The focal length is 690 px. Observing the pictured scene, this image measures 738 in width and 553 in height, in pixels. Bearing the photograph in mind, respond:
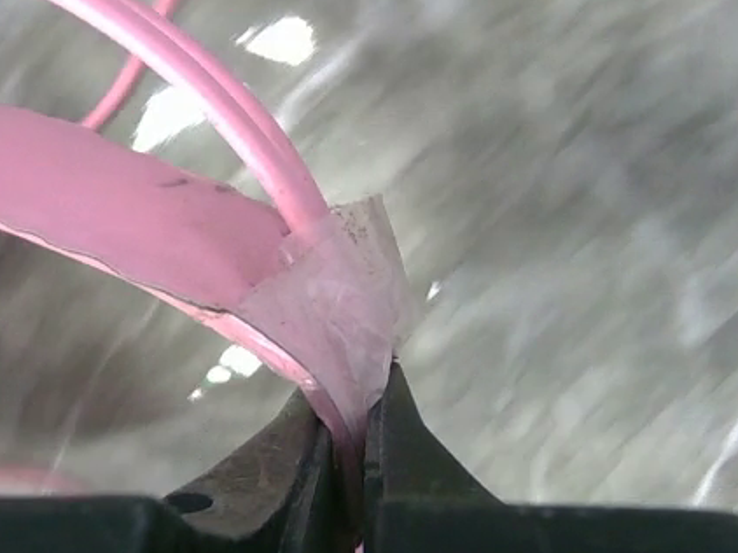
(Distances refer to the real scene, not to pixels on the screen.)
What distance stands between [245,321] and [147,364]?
11.8cm

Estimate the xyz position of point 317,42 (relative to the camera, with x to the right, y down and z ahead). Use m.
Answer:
(-0.013, -0.057, 0.170)

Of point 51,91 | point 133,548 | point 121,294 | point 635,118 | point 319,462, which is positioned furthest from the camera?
point 121,294

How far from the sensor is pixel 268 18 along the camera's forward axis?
0.558 ft

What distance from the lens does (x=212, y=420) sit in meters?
0.221

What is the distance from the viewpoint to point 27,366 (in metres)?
0.227

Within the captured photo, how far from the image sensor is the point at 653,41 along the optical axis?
0.156 meters

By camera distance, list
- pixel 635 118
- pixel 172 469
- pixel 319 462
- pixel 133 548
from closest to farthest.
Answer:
pixel 133 548
pixel 319 462
pixel 635 118
pixel 172 469

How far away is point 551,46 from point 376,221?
65 mm

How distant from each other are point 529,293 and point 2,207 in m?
0.127

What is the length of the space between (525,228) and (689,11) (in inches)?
2.44

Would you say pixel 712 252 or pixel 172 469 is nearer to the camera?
pixel 712 252

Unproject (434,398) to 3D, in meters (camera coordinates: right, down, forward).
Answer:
(0.019, 0.036, 0.203)

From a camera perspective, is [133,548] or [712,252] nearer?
[133,548]

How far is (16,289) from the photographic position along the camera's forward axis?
0.707 feet

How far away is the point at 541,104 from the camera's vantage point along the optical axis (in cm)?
16.6

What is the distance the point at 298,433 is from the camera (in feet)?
0.326

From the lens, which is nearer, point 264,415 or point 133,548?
point 133,548

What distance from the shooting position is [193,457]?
9.00 inches

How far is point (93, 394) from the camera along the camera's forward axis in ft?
0.742

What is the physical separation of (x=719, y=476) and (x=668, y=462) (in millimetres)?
15

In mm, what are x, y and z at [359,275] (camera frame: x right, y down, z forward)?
(-2, 0, 125)

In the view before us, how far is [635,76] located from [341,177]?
76mm
